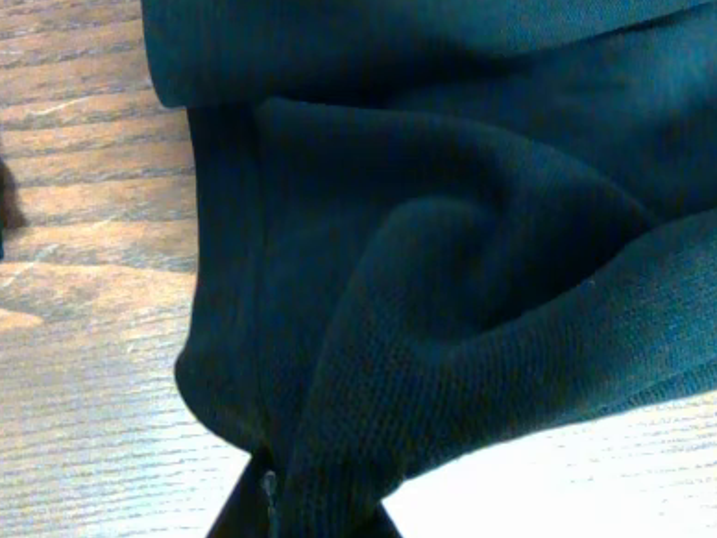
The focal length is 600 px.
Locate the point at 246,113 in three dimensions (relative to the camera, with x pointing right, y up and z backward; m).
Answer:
(-0.035, 0.048, -0.181)

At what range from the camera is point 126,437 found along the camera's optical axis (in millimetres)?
191

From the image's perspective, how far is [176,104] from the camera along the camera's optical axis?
0.185m

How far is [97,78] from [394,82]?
96 mm

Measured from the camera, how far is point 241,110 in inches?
7.14

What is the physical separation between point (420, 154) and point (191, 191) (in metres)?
0.074

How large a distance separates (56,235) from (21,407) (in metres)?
0.058

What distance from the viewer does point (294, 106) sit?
0.586 feet

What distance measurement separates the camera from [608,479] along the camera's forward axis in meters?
0.199

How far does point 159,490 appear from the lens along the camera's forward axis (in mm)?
192

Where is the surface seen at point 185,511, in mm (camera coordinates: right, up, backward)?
(-57, -79, -192)

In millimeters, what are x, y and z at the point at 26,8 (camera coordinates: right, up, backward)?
(-108, 85, -185)

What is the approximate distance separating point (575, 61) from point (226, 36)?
4.16 inches

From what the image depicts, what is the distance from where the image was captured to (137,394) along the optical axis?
0.191 m

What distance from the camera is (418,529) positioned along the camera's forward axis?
196mm

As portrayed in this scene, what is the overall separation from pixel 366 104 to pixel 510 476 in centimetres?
12.6

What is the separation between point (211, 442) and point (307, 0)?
141mm

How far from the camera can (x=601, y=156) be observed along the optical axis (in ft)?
0.607
